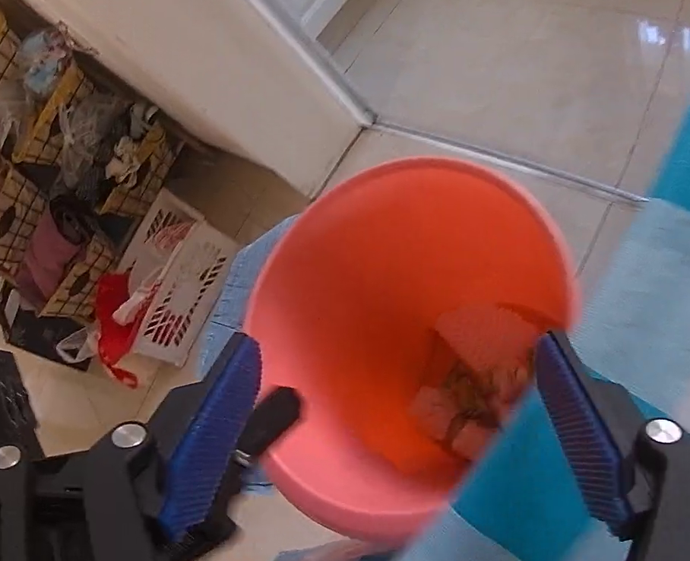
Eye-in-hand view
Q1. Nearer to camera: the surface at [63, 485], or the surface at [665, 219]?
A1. surface at [63, 485]

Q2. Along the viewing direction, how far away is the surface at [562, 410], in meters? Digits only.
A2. 0.091

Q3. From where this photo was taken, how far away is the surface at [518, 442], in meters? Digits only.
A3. 0.126

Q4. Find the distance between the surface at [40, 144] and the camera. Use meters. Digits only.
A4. 1.010

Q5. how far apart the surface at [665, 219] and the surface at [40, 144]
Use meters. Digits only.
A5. 1.312

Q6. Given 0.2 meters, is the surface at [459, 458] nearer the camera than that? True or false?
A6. false

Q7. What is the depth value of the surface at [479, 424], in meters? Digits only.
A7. 0.411

